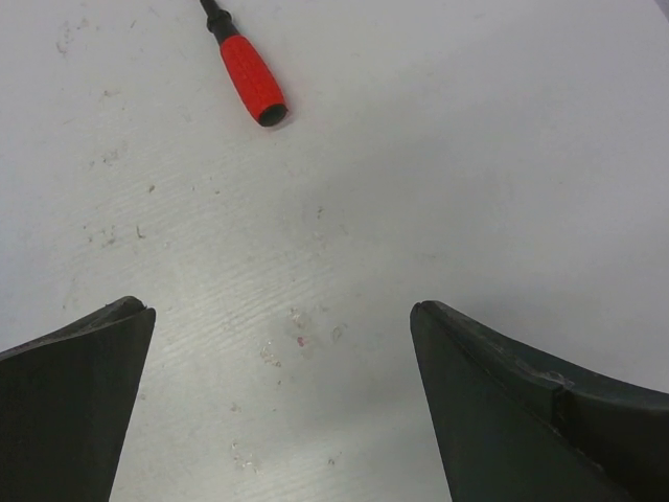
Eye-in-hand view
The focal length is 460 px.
Using depth, how far is point (356, 327) from point (59, 159)? I need it in cm. Answer in JSON.
Answer: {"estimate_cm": 21.7}
How far does point (41, 58) lie from the point of view of this shot? I need it in cm. Answer in JSON.
Answer: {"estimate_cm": 28.7}
How far away from the viewer does point (356, 327) sit? I need it in cm. Answer in JSON.
Answer: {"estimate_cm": 25.4}
How far back from the lens is point (59, 159)? I need it in cm. Answer in JSON.
Answer: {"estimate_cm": 27.6}
Camera-to-point (17, 242) range? I need it in cm. Answer in JSON.
Answer: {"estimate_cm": 27.0}
Could you estimate how far point (9, 136) is from the camera? I need it in cm. Answer in JSON.
Answer: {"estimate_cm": 28.0}
